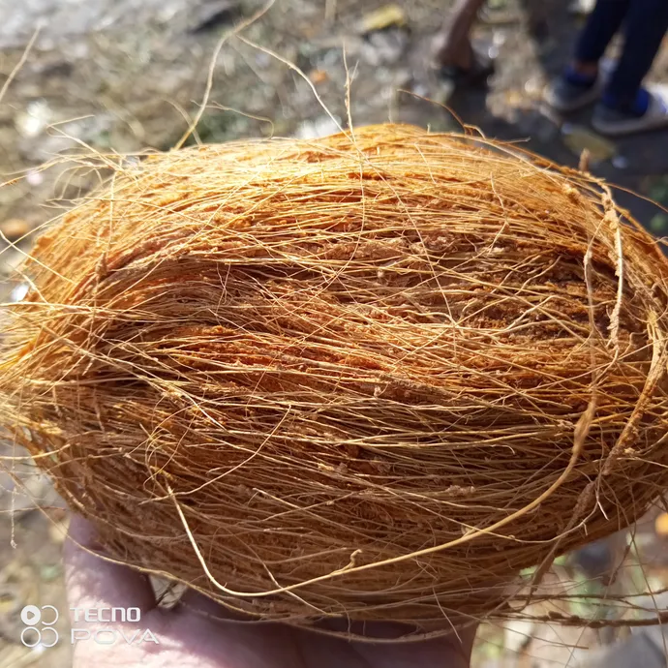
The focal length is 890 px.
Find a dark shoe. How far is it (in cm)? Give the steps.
Position in the image: (571, 94)
Endpoints: (543, 97), (601, 90)
Size in the image = sqrt((601 - 543)^2 + (97 - 90)^2) = 58 px
Real size ≈ 20.0 cm
Depth = focal length * real size / size in the image = 890 * 20.0 / 58 = 306.9 cm
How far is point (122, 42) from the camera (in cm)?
317.3
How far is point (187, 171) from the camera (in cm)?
192.6
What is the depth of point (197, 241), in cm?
182.1
